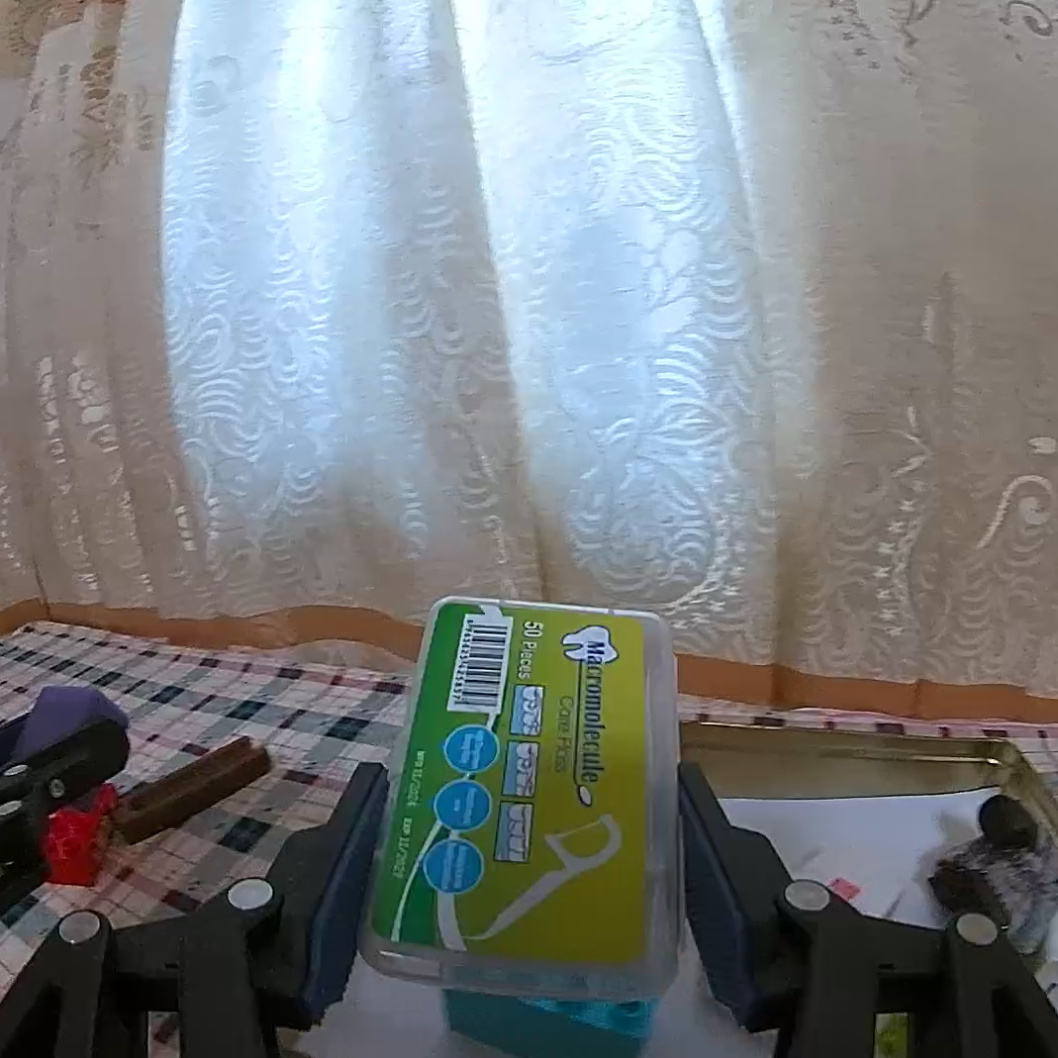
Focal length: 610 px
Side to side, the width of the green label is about 4 centimetres.
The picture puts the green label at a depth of 9 centimetres.
